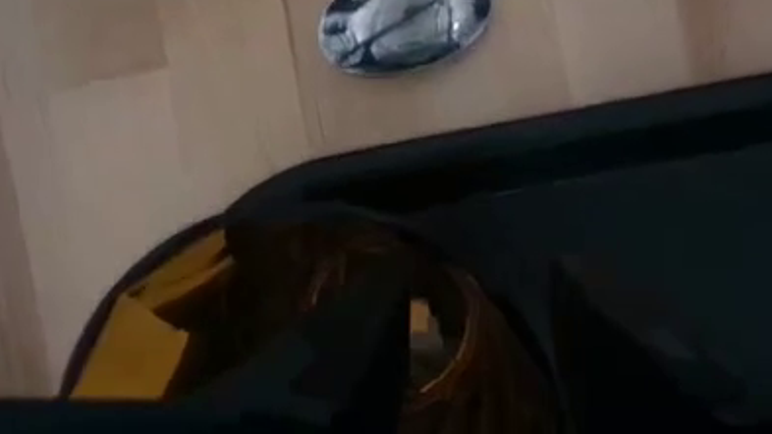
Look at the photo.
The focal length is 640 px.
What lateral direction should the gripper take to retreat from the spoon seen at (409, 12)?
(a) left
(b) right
(b) right
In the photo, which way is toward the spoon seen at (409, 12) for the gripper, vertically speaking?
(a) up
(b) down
(a) up
